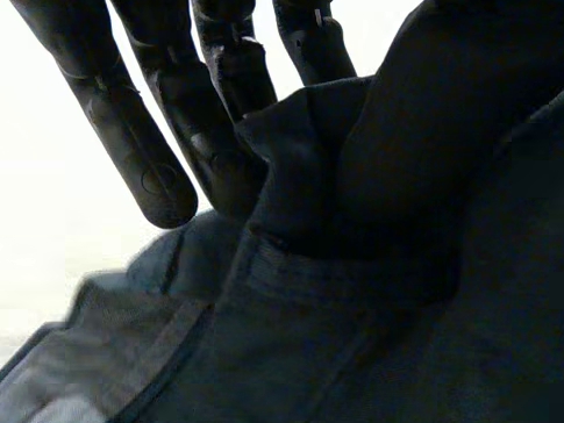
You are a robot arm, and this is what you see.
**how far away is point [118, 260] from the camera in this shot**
68.0 centimetres

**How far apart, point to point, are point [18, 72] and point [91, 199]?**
28.3 centimetres

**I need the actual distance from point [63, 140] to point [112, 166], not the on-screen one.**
8.8 centimetres

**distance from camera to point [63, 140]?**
76.0 centimetres

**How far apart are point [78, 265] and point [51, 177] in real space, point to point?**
15.9 centimetres

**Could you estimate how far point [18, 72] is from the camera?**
79.6 centimetres

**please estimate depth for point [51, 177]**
71.0 centimetres

